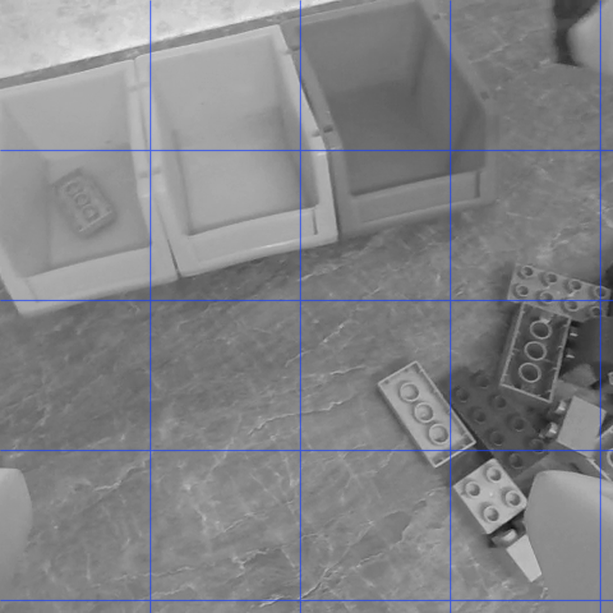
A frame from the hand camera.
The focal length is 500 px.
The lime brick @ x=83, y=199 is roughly 3.3 cm across.
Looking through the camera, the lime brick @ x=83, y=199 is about 42.4 cm away.
